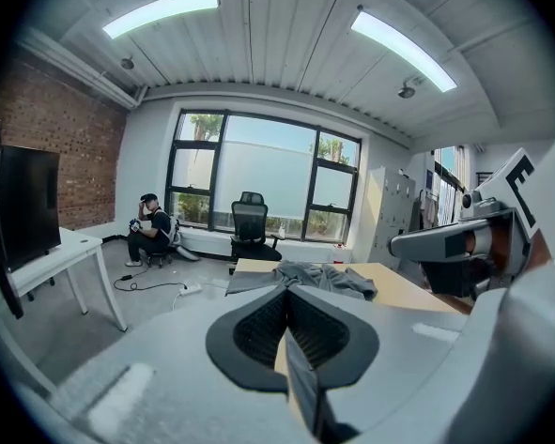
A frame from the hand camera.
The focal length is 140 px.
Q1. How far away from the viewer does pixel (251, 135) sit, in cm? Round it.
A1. 220 centimetres

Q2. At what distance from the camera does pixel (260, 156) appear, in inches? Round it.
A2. 90 inches

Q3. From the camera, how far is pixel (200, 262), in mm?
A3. 1969 millimetres

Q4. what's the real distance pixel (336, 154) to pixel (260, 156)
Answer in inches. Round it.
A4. 56 inches

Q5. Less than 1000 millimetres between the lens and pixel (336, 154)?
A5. no

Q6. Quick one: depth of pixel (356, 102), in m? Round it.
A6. 1.64 metres

